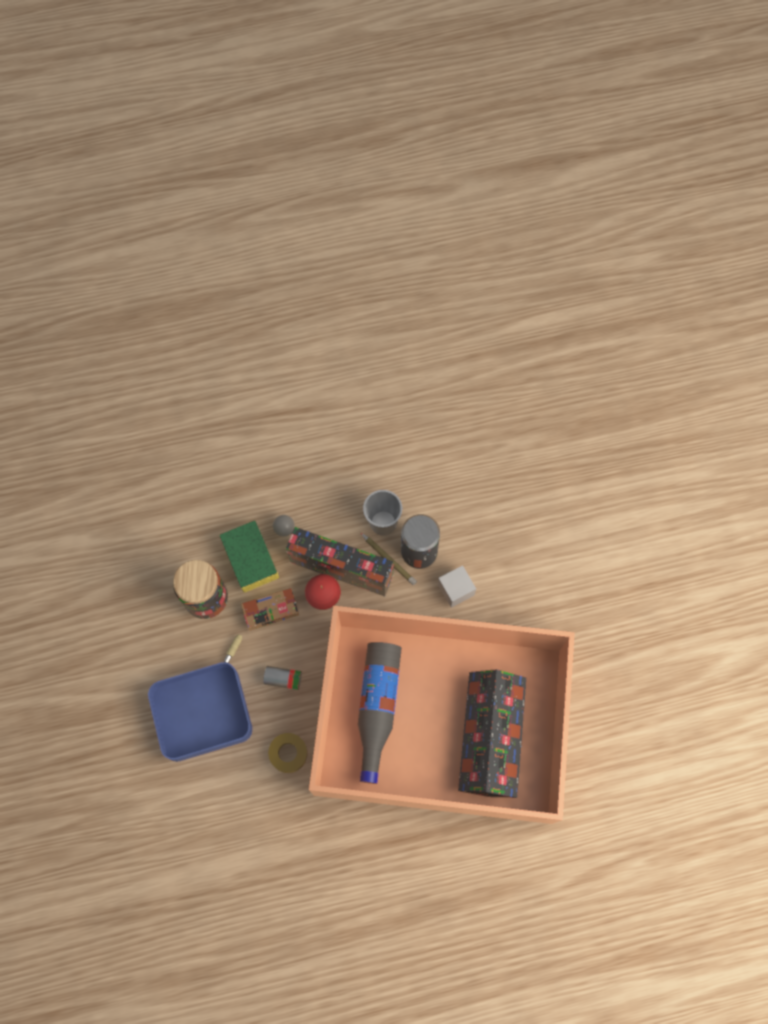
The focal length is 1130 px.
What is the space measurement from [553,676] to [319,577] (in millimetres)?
440

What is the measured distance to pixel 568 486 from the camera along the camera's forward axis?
206.2 cm

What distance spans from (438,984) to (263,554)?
765mm

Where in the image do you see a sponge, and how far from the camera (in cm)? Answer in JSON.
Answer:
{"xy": [249, 556], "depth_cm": 198.4}

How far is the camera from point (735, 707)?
1934 millimetres

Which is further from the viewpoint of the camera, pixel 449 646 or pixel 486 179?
pixel 486 179

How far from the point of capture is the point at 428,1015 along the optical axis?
1.78 meters

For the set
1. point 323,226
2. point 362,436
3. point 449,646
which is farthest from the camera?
point 323,226

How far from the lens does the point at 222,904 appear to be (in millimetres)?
1840

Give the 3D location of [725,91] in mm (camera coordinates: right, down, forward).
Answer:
(707, -870, 2332)

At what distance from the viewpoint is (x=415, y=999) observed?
5.882 feet

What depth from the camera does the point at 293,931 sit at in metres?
1.83

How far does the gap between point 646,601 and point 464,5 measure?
1.34 m

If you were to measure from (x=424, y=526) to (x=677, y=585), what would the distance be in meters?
0.47

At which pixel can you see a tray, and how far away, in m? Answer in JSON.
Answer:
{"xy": [200, 712], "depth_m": 1.936}

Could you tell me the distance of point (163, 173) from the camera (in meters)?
2.28

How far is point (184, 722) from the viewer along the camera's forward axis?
6.333 feet

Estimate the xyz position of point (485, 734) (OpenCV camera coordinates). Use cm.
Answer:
(16.5, 36.2, 183.5)

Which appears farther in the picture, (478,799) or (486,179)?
(486,179)
